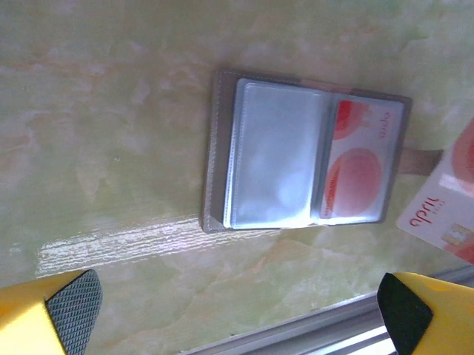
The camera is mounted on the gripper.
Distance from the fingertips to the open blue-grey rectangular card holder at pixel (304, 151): 5 inches.
